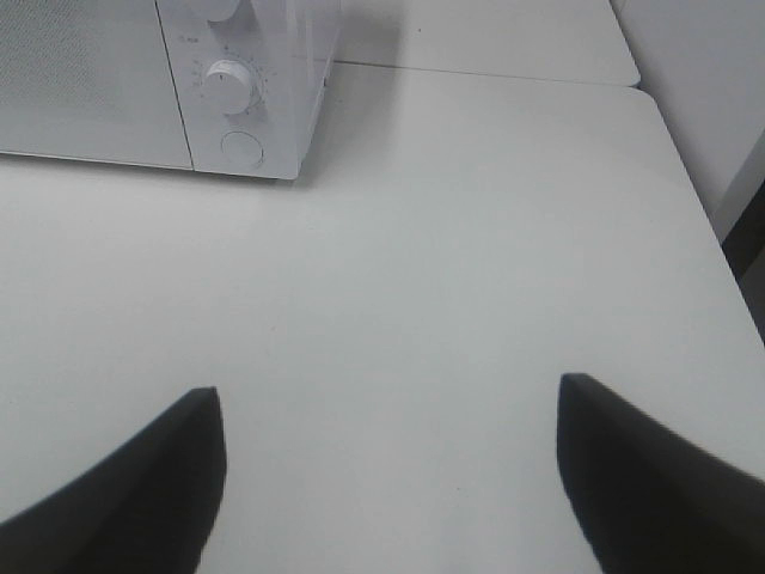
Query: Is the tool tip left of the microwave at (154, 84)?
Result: No.
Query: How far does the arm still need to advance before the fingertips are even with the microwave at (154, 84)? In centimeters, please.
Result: Around 40.0 cm.
